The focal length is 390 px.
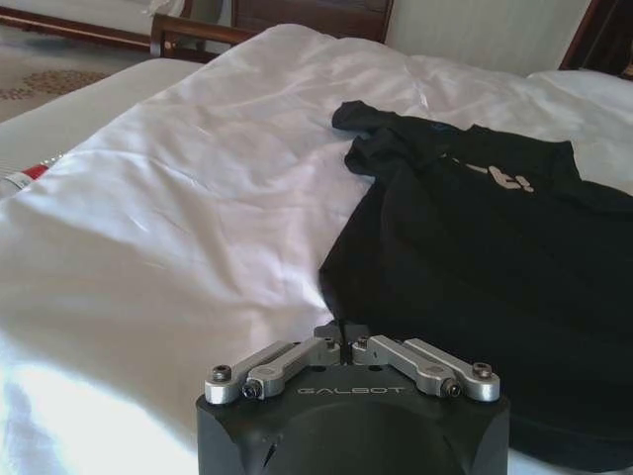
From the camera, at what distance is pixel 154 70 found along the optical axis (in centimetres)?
138.0

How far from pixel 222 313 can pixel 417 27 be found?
359.2cm

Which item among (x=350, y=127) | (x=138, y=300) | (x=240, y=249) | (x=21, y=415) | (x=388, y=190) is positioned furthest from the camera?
(x=350, y=127)

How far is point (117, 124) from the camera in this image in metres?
0.442

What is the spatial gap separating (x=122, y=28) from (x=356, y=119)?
9.271 ft

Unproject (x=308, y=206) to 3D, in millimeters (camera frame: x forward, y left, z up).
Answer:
(413, 11, 38)

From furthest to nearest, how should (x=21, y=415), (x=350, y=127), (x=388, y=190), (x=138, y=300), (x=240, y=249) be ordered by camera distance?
(x=350, y=127) > (x=388, y=190) > (x=240, y=249) > (x=138, y=300) > (x=21, y=415)

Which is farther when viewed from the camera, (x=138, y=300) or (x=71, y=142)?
(x=71, y=142)

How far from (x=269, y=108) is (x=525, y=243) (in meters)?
0.432

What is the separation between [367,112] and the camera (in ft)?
2.041

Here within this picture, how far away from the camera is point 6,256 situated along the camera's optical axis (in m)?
0.249

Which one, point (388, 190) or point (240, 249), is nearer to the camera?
point (240, 249)

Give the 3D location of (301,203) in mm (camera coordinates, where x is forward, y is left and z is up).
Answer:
(418, 19, 42)

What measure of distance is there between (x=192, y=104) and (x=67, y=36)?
315.3 cm

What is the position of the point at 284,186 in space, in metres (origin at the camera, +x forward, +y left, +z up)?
(0.444, 0.039, 0.064)

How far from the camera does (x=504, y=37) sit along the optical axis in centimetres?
322.1

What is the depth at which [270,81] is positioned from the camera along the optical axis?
0.798 metres

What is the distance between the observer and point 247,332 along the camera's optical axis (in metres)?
0.266

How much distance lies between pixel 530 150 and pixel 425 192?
343mm

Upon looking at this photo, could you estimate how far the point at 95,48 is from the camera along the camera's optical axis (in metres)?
3.137

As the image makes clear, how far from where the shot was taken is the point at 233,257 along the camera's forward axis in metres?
0.338

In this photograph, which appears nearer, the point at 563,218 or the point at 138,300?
the point at 138,300

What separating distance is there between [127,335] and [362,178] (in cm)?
32.9
